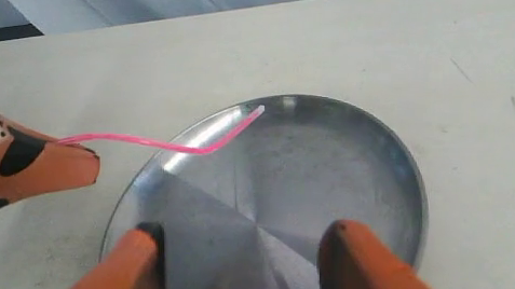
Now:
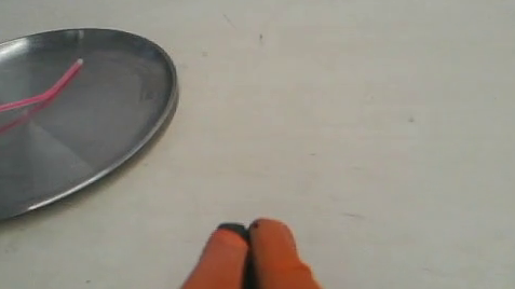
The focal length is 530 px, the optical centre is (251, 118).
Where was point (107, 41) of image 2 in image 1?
[319, 110]
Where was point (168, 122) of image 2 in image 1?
[422, 246]
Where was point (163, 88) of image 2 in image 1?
[405, 192]
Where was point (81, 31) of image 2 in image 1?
[290, 99]
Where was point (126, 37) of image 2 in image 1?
[342, 106]
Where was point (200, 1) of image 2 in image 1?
[414, 36]
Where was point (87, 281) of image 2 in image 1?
out of view
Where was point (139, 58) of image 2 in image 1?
[363, 138]
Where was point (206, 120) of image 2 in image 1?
[470, 245]
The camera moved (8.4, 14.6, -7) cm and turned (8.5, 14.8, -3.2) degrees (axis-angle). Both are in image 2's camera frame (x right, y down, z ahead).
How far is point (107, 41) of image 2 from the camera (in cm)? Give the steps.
In image 1: (319, 110)
Lens distortion: small
Corrected for the turn = (319, 110) rotated by (-8.5, -14.8, 3.2) degrees = (179, 189)
Disparity in y = 189 − 41 = 148 px
Pixels from centre = 189 − 118 = 71 px
Depth = (focal length × move down − pixels from centre × move ahead) ÷ disparity = (530 × 14.6 − 71 × (-7)) ÷ 148 = (7738 − (-497)) ÷ 148 = 8235 ÷ 148 = 55.6 cm
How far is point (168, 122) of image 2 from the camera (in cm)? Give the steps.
In image 1: (422, 246)
Lens distortion: small
Corrected for the turn = (422, 246) rotated by (-8.5, -14.8, 3.2) degrees = (274, 331)
Disparity in y = 331 − 122 = 209 px
Pixels from centre = 331 − 118 = 213 px
Depth = (focal length × move down − pixels from centre × move ahead) ÷ disparity = (530 × 14.6 − 213 × (-7)) ÷ 209 = (7738 − (-1491)) ÷ 209 = 9229 ÷ 209 = 44.2 cm
